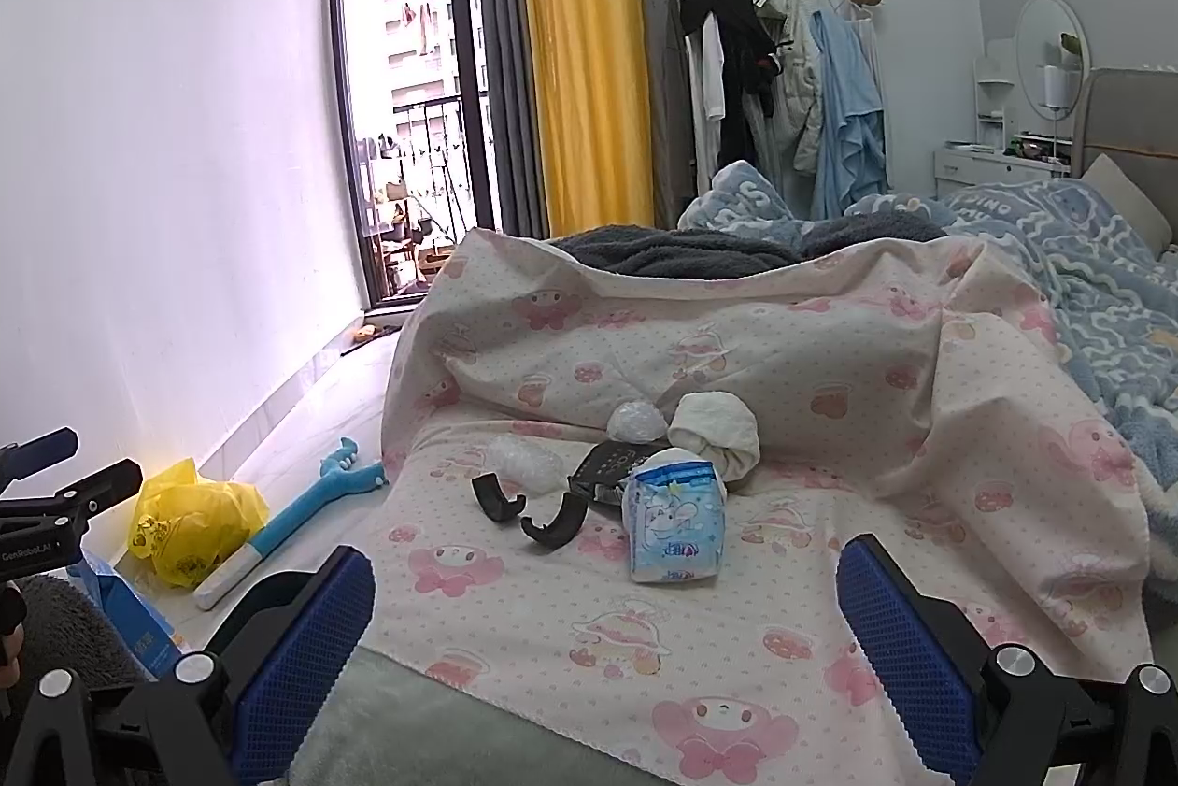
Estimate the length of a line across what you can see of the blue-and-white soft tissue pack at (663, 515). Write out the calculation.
True size: about 6.4 cm
Opposite edges: (622, 515), (724, 515)
Size in the image = 724 - 622 = 102 px
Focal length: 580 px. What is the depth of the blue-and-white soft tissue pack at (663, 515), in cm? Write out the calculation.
Distance from the camera = focal length * true size / size in the image = 580 * 6.4 / 102 = 36.4 cm
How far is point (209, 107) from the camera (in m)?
1.267
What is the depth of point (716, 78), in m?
1.739
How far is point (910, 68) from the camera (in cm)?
202.6
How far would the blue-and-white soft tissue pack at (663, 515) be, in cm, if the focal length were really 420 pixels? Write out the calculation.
Distance from the camera = focal length * true size / size in the image = 420 * 6.4 / 102 = 26.4 cm
